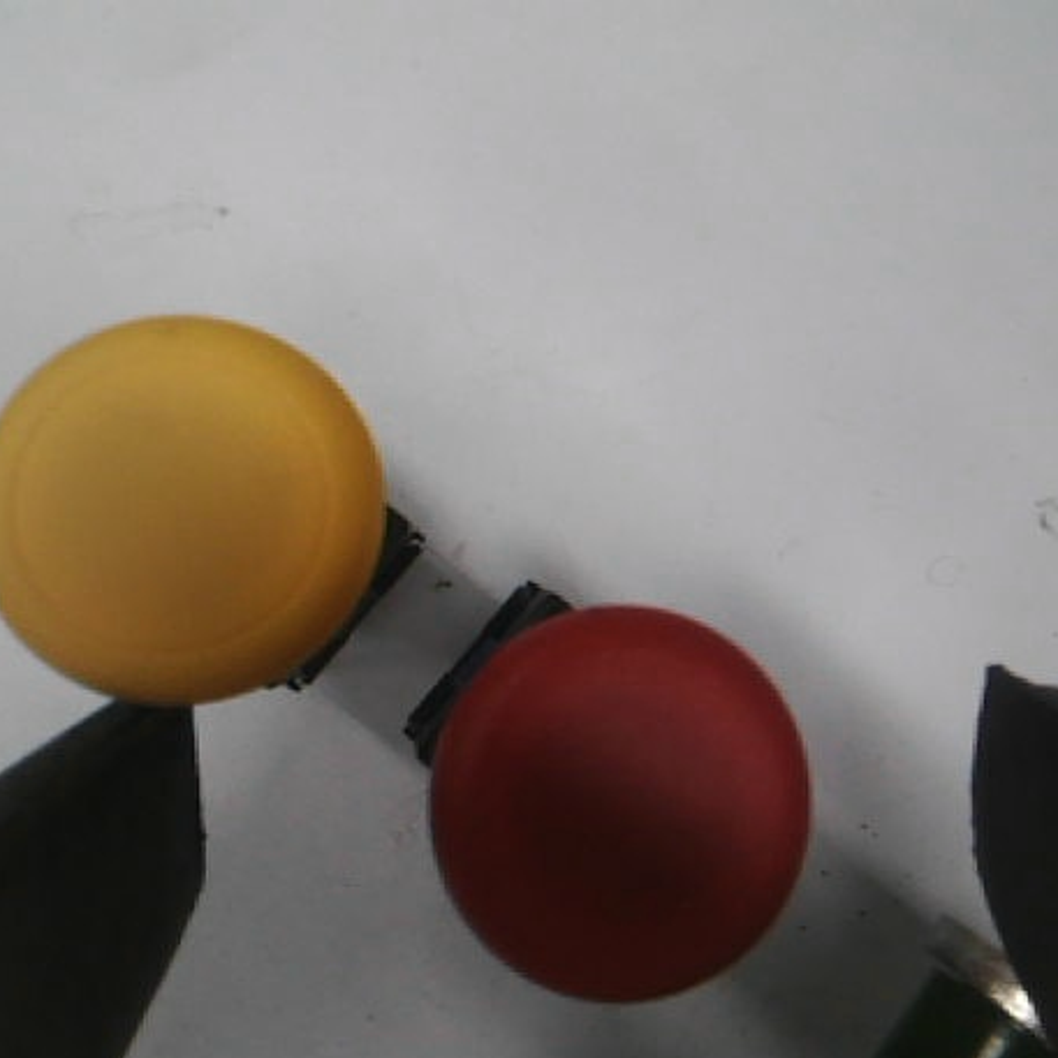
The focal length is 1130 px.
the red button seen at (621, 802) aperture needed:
3.8 centimeters
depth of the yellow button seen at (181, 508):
10.9 centimeters
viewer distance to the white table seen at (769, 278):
19.9 centimeters
